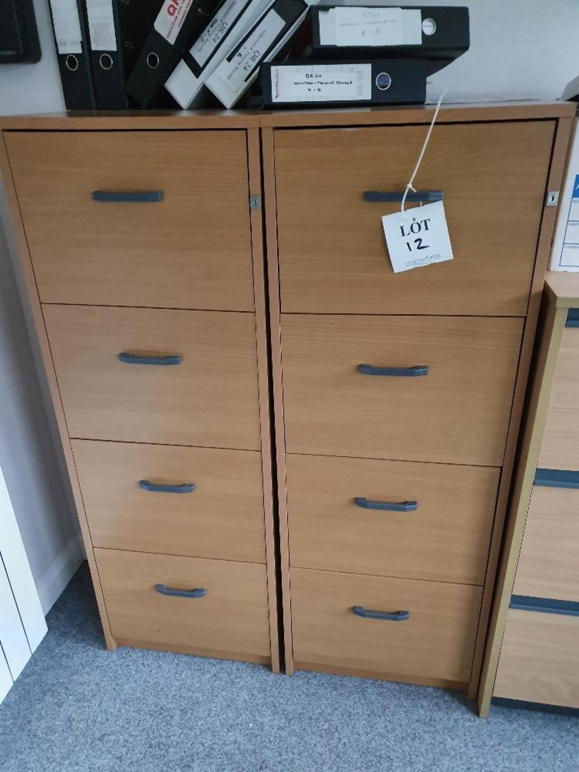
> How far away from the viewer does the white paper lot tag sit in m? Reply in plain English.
The camera sees the white paper lot tag at a depth of 1.39 meters.
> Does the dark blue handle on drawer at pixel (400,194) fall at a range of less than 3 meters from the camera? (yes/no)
yes
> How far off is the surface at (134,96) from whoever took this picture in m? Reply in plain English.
The z-distance from the camera to the surface at (134,96) is 1.58 meters.
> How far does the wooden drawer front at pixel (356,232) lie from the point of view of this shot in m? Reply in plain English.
In this image, the depth of the wooden drawer front at pixel (356,232) is roughly 1.41 meters.
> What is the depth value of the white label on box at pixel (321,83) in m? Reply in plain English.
The camera sees the white label on box at pixel (321,83) at a depth of 1.40 meters.
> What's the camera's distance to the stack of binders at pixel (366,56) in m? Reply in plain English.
In camera coordinates, the stack of binders at pixel (366,56) has a depth of 1.41 meters.
